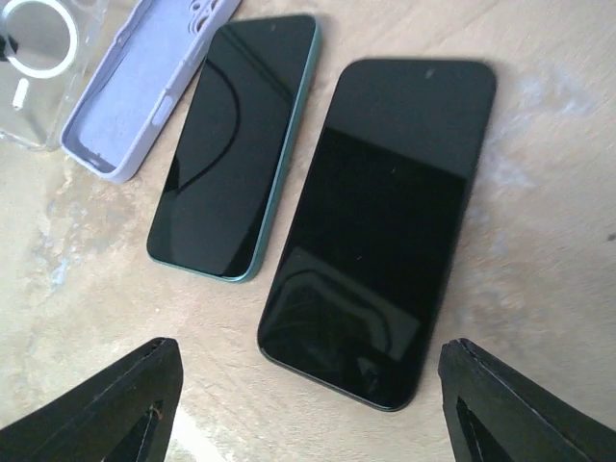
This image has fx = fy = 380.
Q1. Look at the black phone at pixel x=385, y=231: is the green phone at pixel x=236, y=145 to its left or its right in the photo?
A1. left

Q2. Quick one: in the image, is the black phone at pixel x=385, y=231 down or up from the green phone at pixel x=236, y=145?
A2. down

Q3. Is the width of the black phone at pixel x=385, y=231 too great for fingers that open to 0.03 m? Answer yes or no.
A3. yes

